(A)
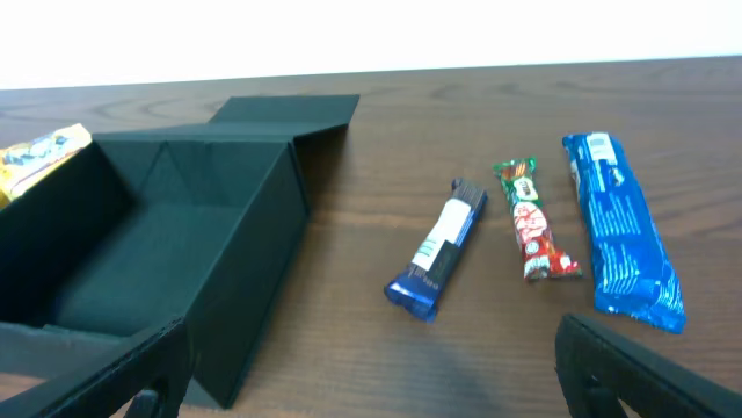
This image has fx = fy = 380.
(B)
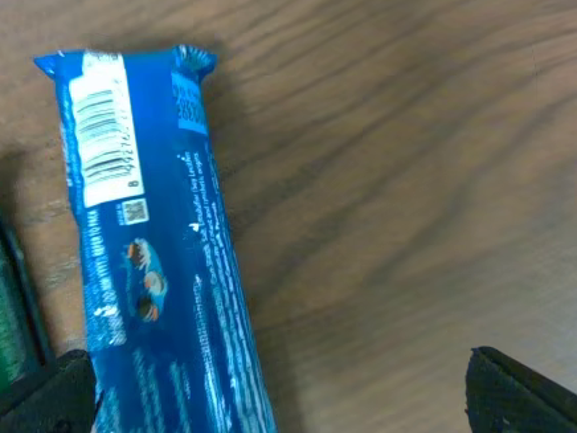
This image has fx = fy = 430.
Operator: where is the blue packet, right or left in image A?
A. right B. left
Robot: A
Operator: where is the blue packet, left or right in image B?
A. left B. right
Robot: A
